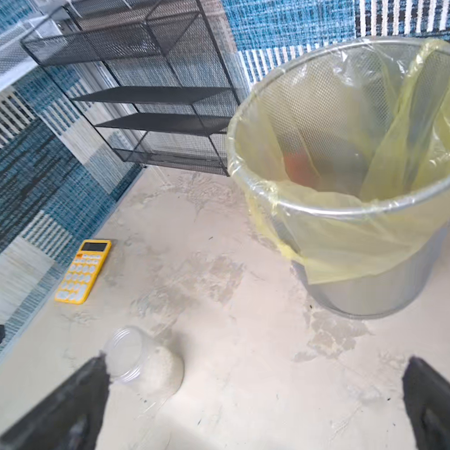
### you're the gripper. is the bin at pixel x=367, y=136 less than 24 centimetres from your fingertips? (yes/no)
No.

